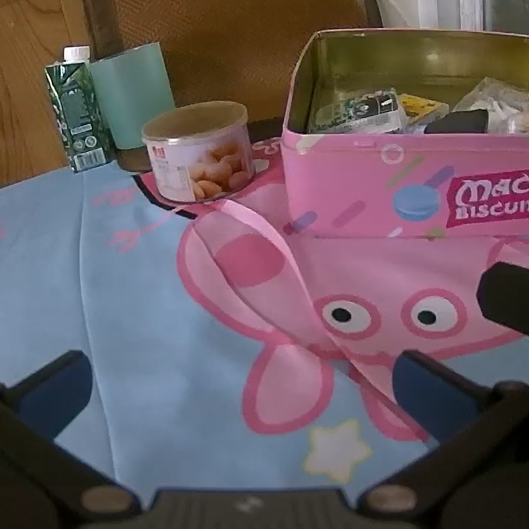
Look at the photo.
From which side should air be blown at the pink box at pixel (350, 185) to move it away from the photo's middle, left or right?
Left
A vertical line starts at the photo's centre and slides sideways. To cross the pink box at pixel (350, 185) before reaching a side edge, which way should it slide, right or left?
Right
